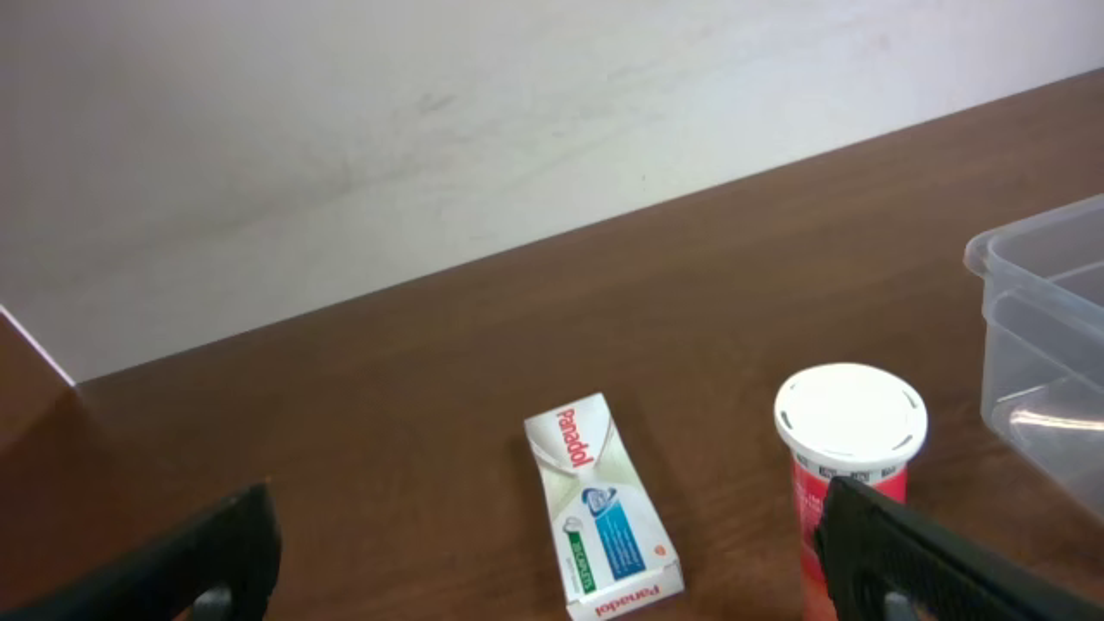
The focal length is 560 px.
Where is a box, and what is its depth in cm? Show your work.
Position in the image: (614, 551)
Edge pixels: (550, 525), (645, 491)
Apparent size = sqrt((645 - 550)^2 + (525 - 491)^2) = 101 px
Actual size: about 4.9 cm
Depth = focal length * actual size / apparent size = 560 * 4.9 / 101 = 27.2 cm
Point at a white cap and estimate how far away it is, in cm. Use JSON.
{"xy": [849, 407], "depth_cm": 14.5}
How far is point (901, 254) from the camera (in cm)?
41.8
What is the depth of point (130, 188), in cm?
55.9
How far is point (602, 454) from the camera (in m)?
0.30
